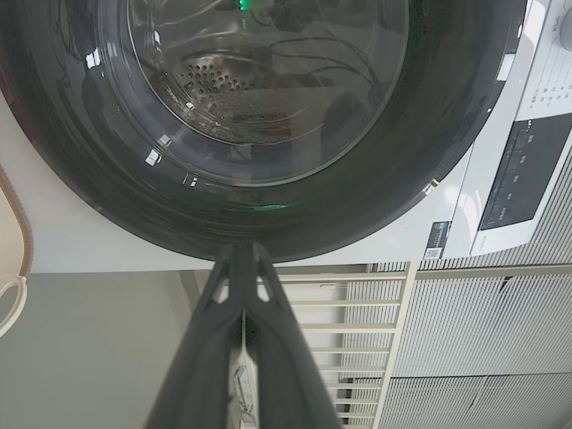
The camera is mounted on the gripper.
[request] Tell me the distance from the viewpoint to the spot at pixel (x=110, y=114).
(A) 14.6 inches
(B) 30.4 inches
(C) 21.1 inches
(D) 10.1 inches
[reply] A
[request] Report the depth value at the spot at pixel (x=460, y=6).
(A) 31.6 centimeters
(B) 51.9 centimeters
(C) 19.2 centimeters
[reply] A
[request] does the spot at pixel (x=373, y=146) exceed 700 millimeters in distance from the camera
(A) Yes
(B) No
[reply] B
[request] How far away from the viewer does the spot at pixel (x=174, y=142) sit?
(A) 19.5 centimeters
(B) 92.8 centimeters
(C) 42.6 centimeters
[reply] C
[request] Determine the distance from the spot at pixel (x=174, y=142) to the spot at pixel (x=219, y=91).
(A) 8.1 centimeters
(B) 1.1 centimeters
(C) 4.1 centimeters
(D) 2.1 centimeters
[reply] A
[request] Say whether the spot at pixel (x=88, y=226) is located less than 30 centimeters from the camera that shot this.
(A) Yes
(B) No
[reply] B
